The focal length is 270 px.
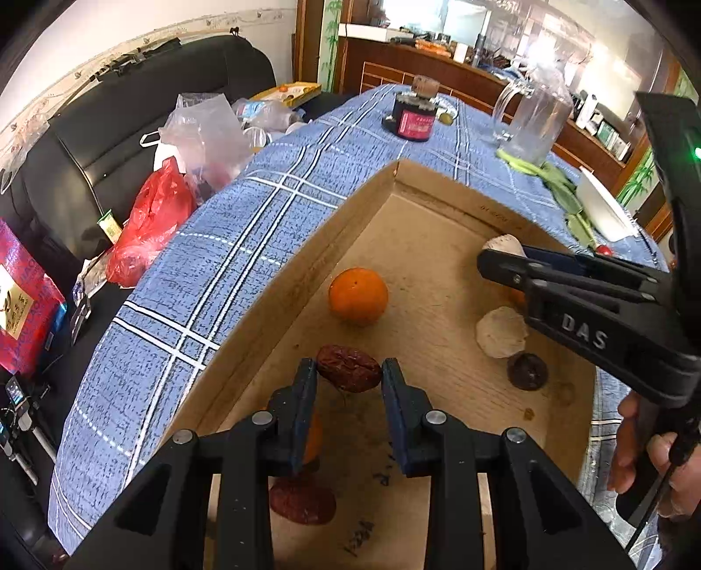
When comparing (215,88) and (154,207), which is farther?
(215,88)

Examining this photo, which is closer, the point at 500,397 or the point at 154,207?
the point at 500,397

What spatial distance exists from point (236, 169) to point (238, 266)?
532 millimetres

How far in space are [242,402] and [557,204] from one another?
0.437 metres

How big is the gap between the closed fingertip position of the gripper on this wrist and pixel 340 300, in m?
0.035

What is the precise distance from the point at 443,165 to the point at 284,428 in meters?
0.310

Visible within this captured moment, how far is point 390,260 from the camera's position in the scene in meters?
0.192

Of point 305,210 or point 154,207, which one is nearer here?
point 305,210

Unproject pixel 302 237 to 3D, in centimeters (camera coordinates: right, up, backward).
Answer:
(-3.4, 4.3, -19.5)

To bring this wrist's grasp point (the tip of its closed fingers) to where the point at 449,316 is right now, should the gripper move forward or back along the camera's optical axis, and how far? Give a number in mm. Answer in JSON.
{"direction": "forward", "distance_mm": 41}

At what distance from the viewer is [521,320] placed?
14.8cm

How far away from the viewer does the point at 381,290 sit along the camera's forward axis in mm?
151

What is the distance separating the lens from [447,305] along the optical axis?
17.6cm

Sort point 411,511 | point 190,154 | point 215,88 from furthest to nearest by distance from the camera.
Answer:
point 215,88, point 190,154, point 411,511

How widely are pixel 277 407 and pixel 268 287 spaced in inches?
2.51

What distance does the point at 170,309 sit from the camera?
0.466 feet

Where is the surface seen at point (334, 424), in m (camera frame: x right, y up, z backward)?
(-0.008, -0.068, -0.129)

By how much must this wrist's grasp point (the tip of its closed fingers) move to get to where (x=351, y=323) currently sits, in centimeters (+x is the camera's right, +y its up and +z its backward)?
(0.1, 1.9, -2.2)

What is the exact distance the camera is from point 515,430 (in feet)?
0.208

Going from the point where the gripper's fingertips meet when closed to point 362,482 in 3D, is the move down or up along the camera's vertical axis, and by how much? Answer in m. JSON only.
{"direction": "down", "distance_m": 0.061}

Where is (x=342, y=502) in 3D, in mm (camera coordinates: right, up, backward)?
(-4, -105, -107)

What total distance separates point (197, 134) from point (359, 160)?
43.4 centimetres

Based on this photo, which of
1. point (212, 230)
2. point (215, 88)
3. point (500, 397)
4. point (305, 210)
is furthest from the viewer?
point (215, 88)

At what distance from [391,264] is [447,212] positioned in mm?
83

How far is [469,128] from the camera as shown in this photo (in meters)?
0.373

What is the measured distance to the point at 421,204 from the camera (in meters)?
0.229

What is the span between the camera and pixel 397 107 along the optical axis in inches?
11.04
